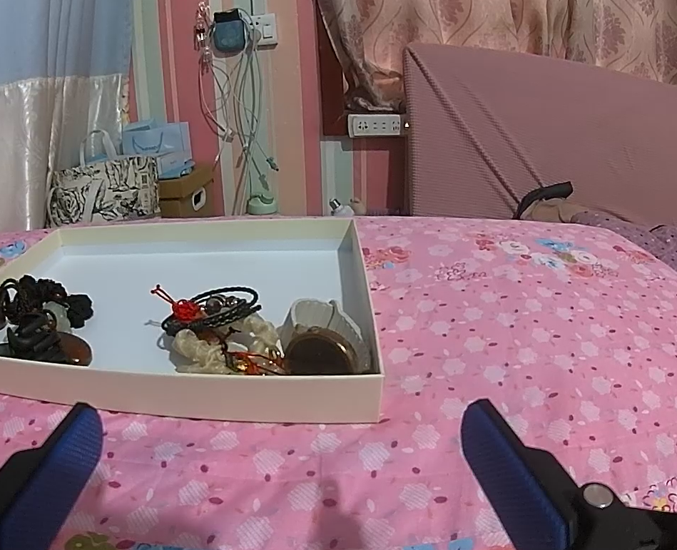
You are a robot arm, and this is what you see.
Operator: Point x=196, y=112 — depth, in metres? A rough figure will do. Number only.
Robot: 1.12
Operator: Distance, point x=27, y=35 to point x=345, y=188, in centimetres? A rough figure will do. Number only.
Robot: 90
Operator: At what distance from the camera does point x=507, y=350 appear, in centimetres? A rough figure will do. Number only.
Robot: 28
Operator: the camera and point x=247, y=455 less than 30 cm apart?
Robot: Yep
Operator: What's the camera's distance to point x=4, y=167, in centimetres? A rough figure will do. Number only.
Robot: 58
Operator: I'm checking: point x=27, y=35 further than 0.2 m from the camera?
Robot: Yep
